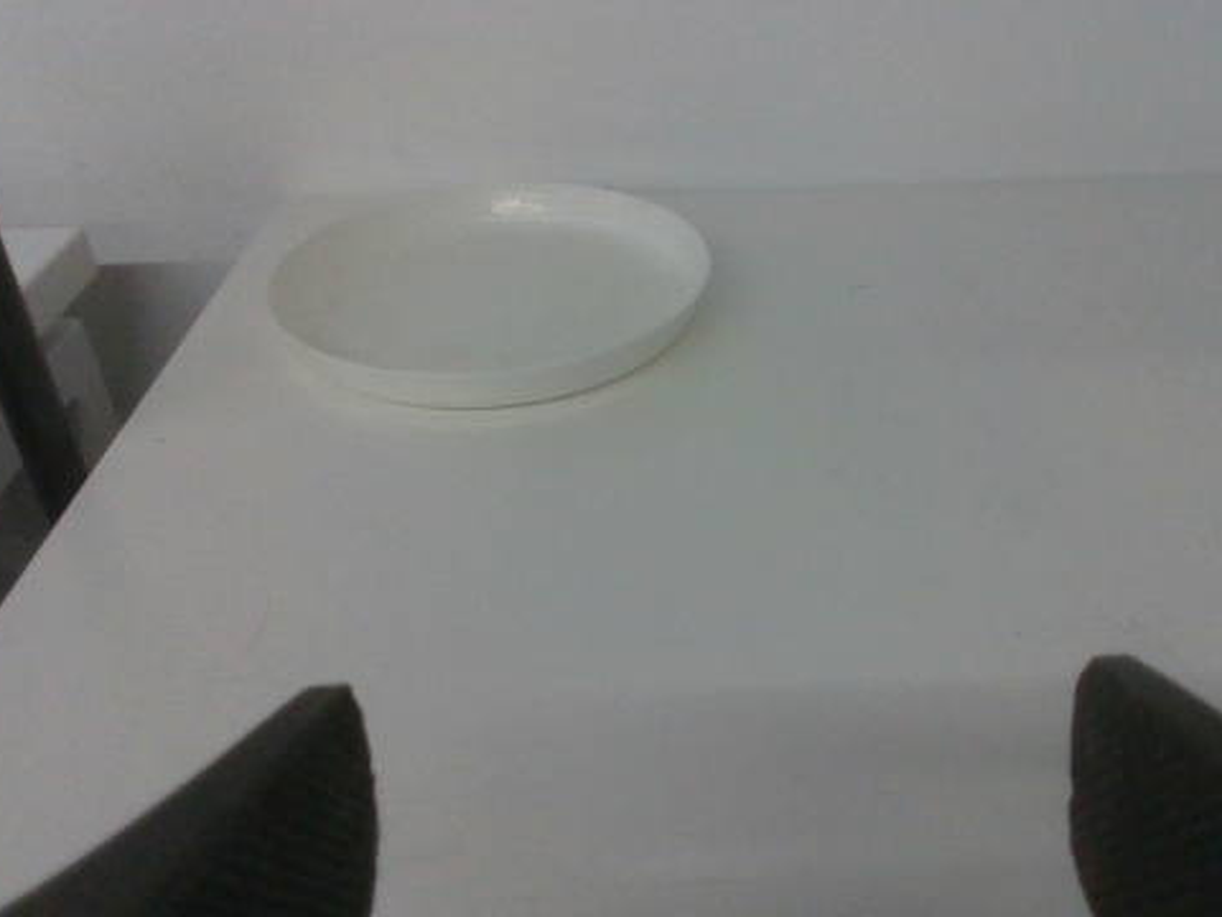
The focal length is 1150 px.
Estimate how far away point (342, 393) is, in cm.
45.5
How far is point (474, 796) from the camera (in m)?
0.29
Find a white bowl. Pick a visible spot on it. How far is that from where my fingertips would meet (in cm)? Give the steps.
Where the fingertips would meet: pixel (743, 741), depth ~ 11.9 cm
White bowl: pixel (495, 296), depth ~ 51.6 cm
Forward = object depth - fingertip depth = 51.6 - 11.9 = 39.7 cm
Right of the fingertips ~ -9.9 cm
Down from the fingertips ~ -10.4 cm
Total distance = sqrt(forward**2 + right**2 + down**2) = sqrt(39.7**2 + (-9.9)**2 + (-10.4)**2) = 42.2 cm
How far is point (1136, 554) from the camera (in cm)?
35.6
